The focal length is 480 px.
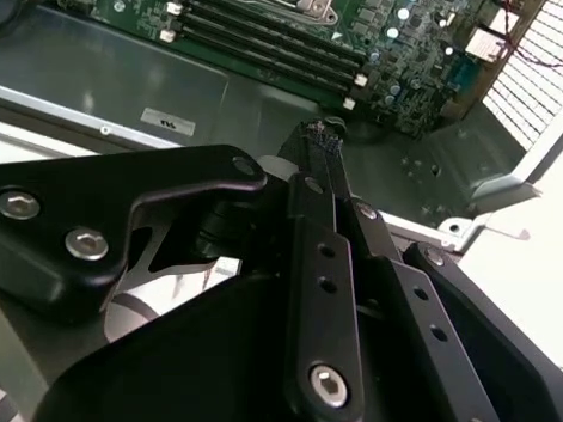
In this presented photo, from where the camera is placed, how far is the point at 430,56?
1.151ft

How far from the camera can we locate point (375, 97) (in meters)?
0.370

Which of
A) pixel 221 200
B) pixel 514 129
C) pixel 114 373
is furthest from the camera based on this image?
pixel 514 129

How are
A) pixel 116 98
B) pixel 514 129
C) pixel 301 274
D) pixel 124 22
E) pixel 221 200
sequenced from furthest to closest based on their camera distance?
pixel 124 22 → pixel 514 129 → pixel 116 98 → pixel 221 200 → pixel 301 274

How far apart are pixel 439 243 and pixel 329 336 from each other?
0.205 meters

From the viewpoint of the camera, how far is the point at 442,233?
0.260 metres

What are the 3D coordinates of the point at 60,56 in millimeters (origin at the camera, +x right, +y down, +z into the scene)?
(-134, -94, 279)

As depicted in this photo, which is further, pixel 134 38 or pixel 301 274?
pixel 134 38

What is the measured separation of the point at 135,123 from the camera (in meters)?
0.251

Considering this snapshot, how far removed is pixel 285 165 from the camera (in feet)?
0.457

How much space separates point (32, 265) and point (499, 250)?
0.831ft

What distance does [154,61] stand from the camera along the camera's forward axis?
0.325 meters

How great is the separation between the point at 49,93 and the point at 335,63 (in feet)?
0.666

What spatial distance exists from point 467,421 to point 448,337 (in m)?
0.020

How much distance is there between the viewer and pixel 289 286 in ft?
0.272

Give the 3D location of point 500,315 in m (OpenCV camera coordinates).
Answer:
(0.050, 0.024, 0.109)

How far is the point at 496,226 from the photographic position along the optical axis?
25.7cm

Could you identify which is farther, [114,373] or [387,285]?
[387,285]

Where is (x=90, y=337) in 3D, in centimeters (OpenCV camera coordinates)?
(-2.9, 1.9, 7.3)

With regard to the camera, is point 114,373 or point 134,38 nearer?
point 114,373

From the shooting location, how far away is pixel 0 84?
228 mm

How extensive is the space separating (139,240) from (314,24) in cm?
28.2

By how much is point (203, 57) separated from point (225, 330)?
309mm
